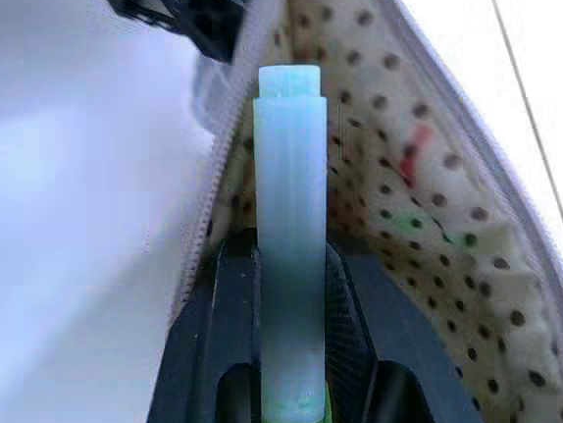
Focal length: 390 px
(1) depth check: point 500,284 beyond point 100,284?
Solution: No
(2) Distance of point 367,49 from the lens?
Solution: 8.0 centimeters
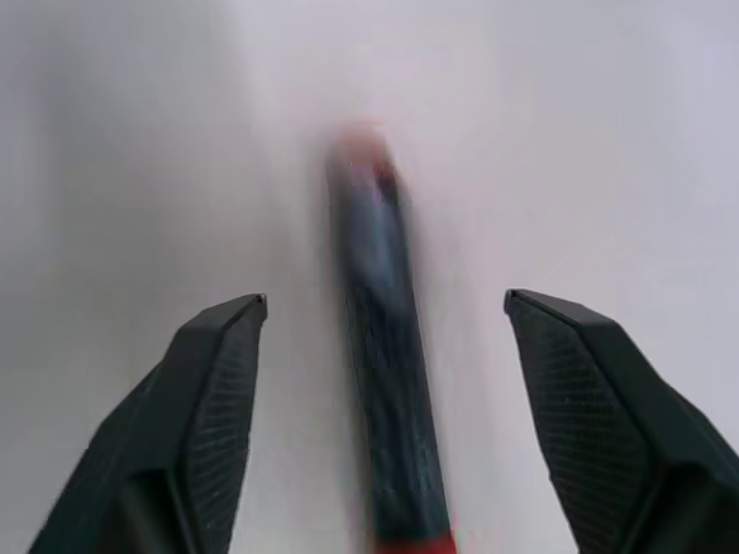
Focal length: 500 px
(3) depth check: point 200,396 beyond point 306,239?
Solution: No
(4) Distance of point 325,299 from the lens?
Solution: 12.9 centimeters
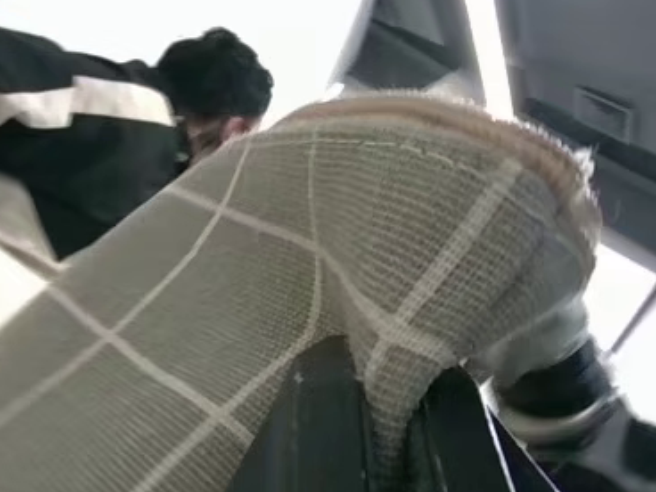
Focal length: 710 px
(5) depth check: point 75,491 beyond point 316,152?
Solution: No
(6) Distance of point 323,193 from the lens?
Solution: 12.1 centimeters
